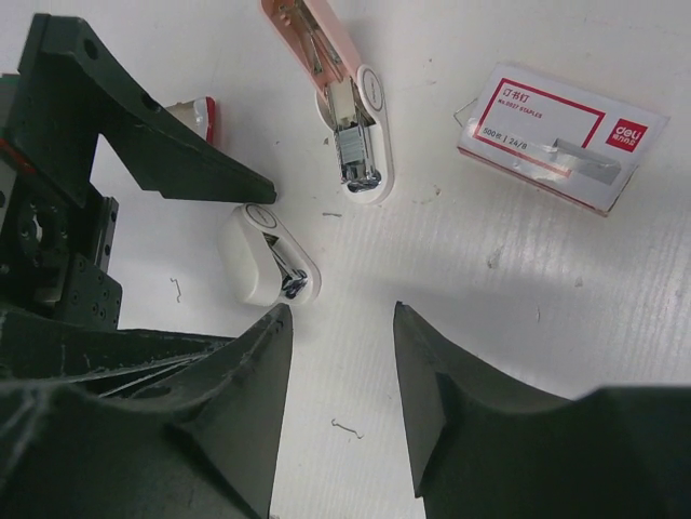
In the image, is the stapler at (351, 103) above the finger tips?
Yep.
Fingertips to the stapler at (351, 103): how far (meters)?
About 0.111 m.
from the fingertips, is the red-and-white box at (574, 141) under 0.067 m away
Nope.
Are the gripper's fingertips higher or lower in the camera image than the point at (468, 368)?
Higher.
